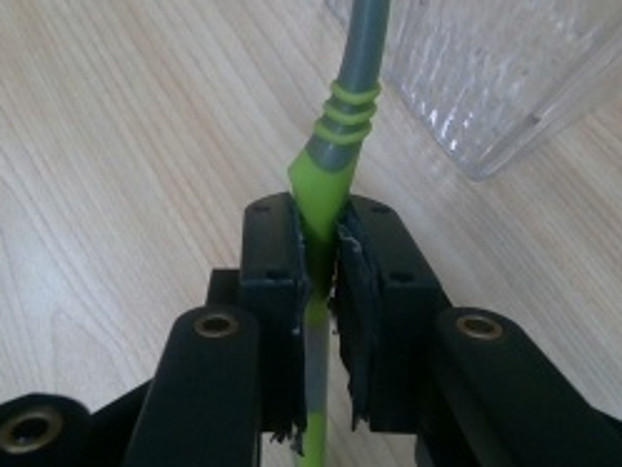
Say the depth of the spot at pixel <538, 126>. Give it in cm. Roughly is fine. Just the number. 16
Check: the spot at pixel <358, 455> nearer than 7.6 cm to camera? No.
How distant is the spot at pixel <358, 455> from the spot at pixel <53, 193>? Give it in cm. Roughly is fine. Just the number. 14
